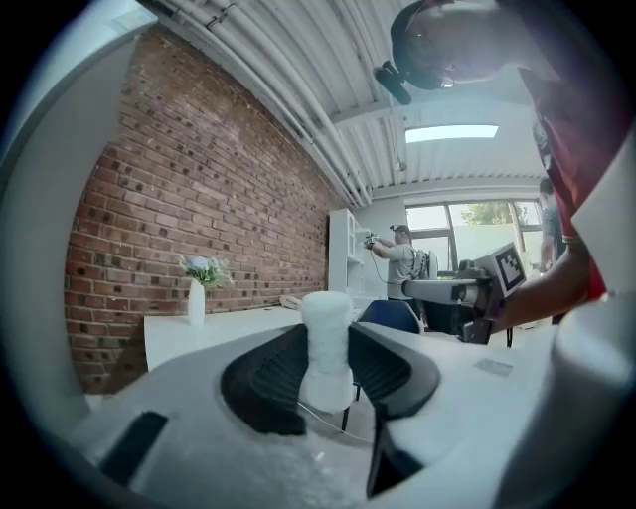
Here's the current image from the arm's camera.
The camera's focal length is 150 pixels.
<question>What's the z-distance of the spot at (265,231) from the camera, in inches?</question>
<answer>44.6 in.</answer>
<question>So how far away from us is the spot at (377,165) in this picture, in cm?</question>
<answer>232.2 cm.</answer>
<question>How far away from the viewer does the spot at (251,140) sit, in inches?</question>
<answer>38.4 in.</answer>
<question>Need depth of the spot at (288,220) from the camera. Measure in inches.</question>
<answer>54.3 in.</answer>
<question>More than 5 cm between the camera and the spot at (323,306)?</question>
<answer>Yes.</answer>
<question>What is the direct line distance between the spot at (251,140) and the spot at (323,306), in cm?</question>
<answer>140.1 cm.</answer>
